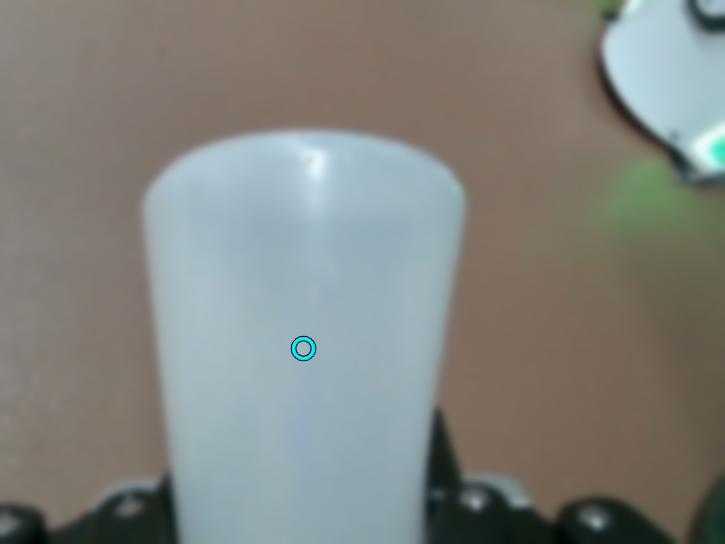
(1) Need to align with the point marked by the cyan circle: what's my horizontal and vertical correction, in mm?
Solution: 1 to the left and 39 up
